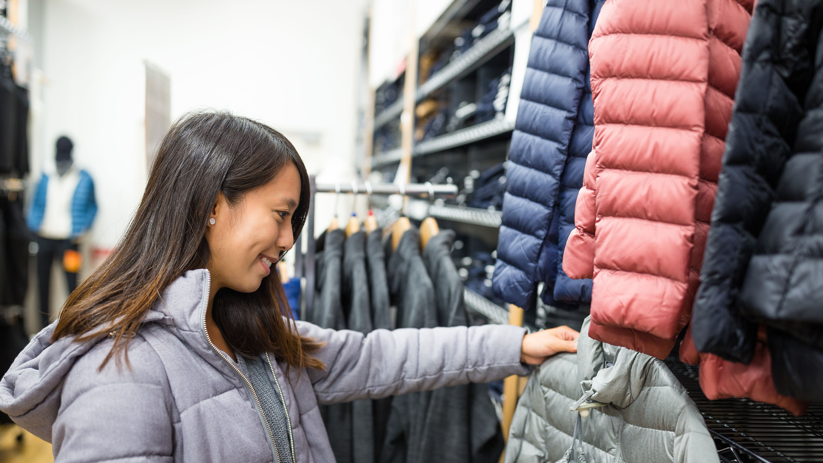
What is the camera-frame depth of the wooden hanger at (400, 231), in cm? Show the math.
Edge pixels: (409, 221), (391, 247)
Actual size parallel to the image plane ≈ 11.7 cm
Size in pixels = √((409 − 391)² + (247 − 221)²) = 32 px
Focal length ≈ 480 px
Depth = focal length × actual size / size in pixels = 480 × 11.7 / 32 = 175.5 cm
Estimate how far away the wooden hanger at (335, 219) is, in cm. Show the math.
Edge pixels: (339, 183), (330, 231)
Actual size parallel to the image plane ≈ 17.2 cm
Size in pixels = √((339 − 330)² + (231 − 183)²) = 49 px
Depth = focal length × actual size / size in pixels = 480 × 17.2 / 49 = 168.5 cm
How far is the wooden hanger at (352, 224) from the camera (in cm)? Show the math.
Edge pixels: (355, 213), (347, 236)
Actual size parallel to the image plane ≈ 8.8 cm
Size in pixels = √((355 − 347)² + (236 − 213)²) = 24 px
Depth = focal length × actual size / size in pixels = 480 × 8.8 / 24 = 176.0 cm
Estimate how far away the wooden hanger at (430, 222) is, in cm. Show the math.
Edge pixels: (425, 182), (424, 248)
Actual size parallel to the image plane ≈ 22.9 cm
Size in pixels = √((425 − 424)² + (248 − 182)²) = 66 px
Depth = focal length × actual size / size in pixels = 480 × 22.9 / 66 = 166.5 cm
